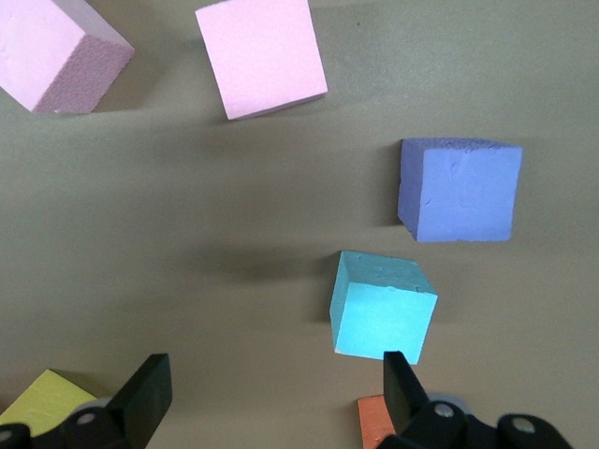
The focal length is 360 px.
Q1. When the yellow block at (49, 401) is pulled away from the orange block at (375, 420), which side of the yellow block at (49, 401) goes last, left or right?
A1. Right

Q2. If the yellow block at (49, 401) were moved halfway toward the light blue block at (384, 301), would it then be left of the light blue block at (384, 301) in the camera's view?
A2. Yes

